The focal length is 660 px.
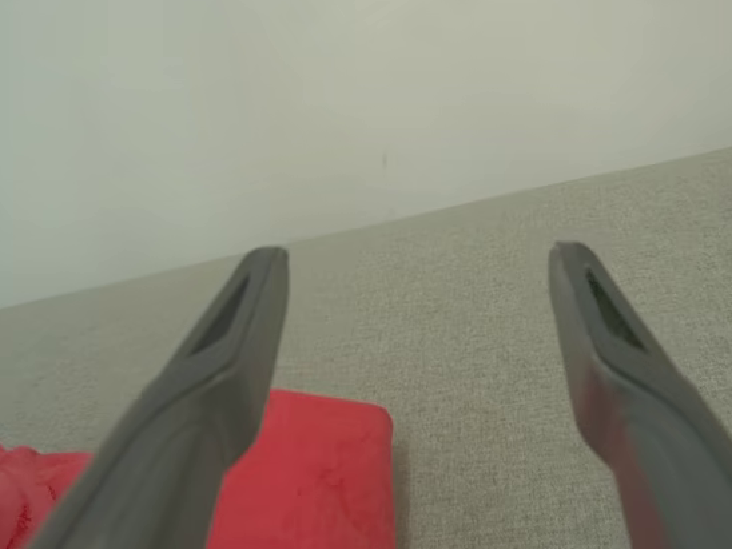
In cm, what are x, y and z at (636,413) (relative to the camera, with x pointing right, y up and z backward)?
(3.2, -1.6, -7.5)

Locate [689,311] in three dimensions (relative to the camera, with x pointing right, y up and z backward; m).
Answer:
(0.145, -0.017, -0.283)

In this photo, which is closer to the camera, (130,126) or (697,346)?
(697,346)

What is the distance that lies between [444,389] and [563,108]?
380 millimetres

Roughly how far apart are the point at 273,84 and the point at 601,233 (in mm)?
372

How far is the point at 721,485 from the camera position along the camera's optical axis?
6.4cm

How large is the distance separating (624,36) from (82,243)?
1.935ft

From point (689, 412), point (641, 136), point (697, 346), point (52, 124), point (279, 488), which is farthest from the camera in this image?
point (52, 124)

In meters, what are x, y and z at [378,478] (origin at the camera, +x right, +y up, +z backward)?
(0.005, -0.071, -0.233)

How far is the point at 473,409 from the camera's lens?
0.907 ft

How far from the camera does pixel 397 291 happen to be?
38.0 cm

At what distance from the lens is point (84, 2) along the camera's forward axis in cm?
62.0

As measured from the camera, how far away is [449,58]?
1.901 ft

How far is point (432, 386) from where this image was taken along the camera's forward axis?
296mm

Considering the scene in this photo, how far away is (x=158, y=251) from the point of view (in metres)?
0.732

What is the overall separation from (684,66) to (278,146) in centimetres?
38.2

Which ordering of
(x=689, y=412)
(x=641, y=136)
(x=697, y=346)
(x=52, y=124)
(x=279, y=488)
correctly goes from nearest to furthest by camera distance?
(x=689, y=412) → (x=279, y=488) → (x=697, y=346) → (x=641, y=136) → (x=52, y=124)

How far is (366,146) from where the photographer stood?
2.077 feet

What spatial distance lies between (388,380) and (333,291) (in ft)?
0.349

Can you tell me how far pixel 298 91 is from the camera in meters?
0.620

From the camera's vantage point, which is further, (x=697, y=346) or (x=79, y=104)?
(x=79, y=104)

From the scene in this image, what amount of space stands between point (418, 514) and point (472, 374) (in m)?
0.073
